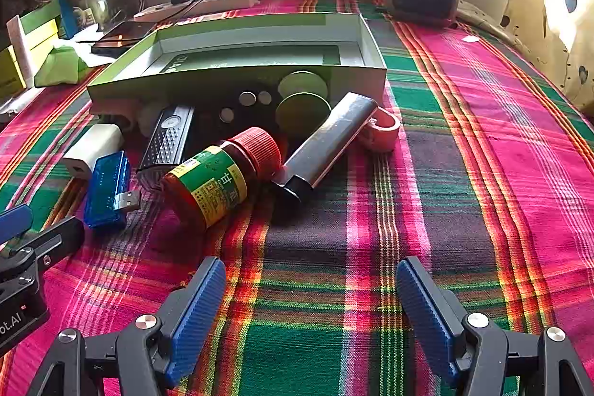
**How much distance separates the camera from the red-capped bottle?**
12.5 centimetres

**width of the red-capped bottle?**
3.0 centimetres

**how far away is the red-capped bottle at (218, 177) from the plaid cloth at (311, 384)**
9.3 centimetres

